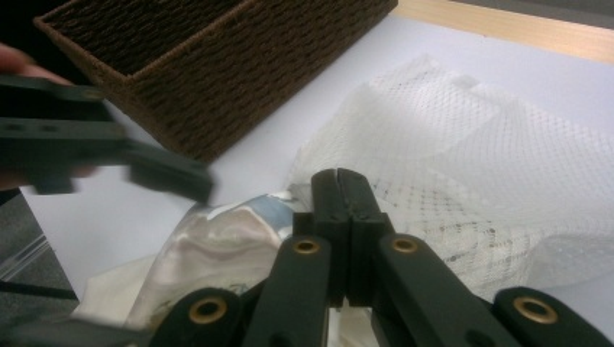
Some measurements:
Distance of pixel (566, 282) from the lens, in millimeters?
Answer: About 208 mm.
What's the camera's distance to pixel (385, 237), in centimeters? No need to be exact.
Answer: About 7 cm.
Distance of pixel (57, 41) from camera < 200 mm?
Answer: No.
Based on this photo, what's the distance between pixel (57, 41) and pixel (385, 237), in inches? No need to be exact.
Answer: About 16 in.
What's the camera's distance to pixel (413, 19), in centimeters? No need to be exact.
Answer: About 42 cm.
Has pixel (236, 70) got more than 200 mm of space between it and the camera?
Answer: Yes.
